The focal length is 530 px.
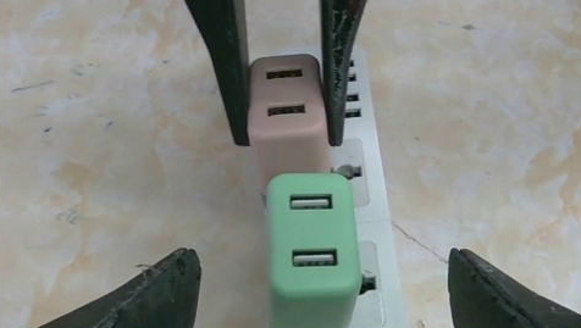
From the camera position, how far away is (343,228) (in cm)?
14.7

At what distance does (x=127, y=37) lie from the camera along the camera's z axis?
0.340 metres

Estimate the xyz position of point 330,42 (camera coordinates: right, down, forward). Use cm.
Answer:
(1.2, -3.7, 16.1)

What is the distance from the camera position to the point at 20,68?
33.3 centimetres

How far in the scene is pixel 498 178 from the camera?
9.92 inches

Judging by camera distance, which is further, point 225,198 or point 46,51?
point 46,51

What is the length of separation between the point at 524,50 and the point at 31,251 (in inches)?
11.19

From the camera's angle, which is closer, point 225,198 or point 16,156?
point 225,198

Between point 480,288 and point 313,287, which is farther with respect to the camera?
point 313,287

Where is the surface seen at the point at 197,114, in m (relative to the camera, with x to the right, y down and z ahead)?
(-0.051, -0.027, 0.296)

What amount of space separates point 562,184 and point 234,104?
0.168 m

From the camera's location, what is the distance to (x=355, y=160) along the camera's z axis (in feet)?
0.778

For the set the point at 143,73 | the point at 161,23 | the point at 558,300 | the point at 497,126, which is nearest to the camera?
the point at 558,300

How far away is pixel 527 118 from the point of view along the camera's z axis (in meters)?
0.272

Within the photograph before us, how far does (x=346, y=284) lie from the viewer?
0.138 meters

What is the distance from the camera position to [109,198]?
0.268 metres

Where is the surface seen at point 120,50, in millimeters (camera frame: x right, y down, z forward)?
(-104, -69, 333)

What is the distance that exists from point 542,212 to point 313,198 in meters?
0.140

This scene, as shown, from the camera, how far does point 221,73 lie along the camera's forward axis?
169 mm

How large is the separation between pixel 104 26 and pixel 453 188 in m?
0.242

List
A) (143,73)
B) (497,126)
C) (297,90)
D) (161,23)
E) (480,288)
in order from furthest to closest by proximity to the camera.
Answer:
(161,23)
(143,73)
(497,126)
(297,90)
(480,288)

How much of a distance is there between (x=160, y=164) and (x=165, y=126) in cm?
2.6

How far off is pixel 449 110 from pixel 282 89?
13.2 cm
